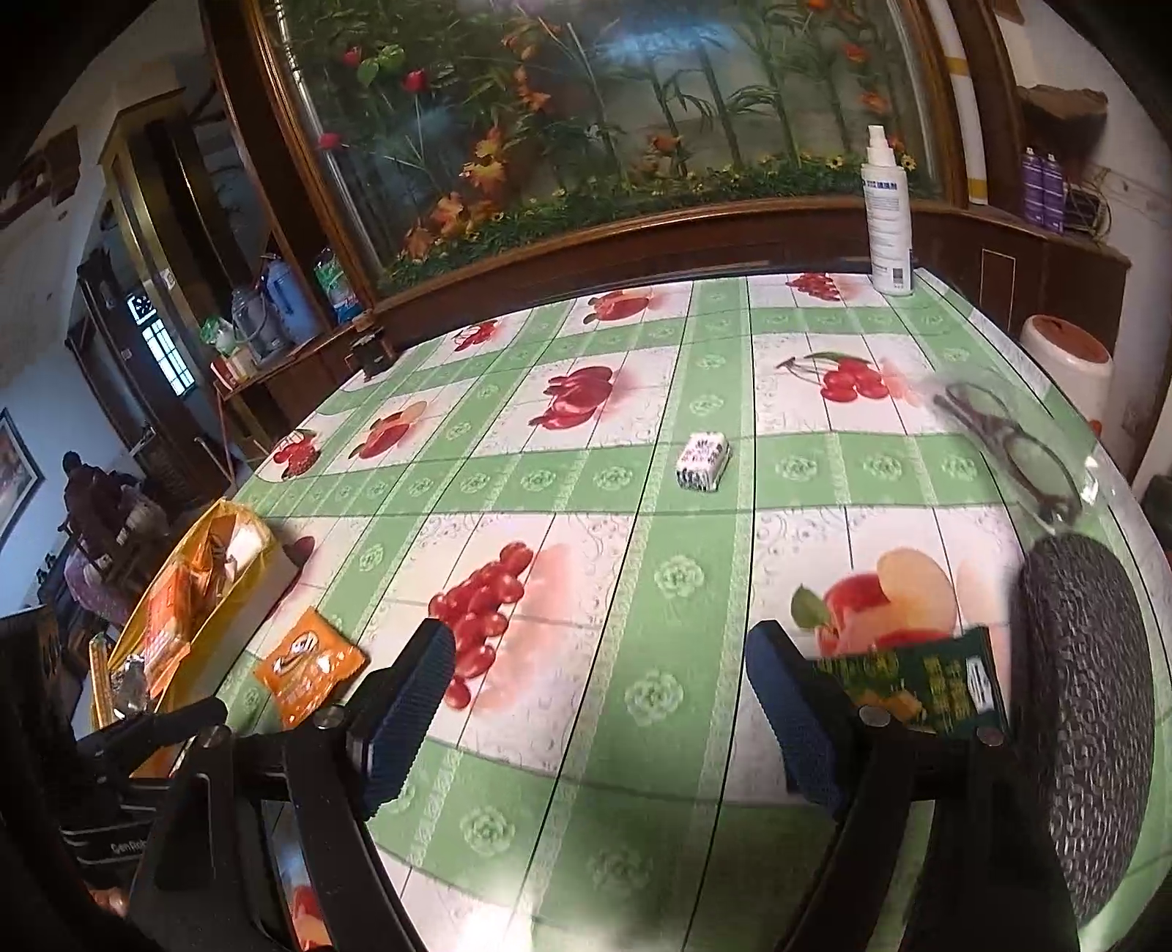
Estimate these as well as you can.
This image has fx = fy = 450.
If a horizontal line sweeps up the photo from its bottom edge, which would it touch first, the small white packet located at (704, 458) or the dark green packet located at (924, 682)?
The dark green packet.
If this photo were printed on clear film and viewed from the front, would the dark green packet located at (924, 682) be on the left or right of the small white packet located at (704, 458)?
Right.
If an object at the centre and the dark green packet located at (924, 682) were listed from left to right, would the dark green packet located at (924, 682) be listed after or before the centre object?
After.
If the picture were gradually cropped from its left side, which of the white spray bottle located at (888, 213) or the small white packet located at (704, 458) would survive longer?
The white spray bottle.
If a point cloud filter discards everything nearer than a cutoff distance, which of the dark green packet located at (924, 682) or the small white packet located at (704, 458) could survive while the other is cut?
The small white packet.
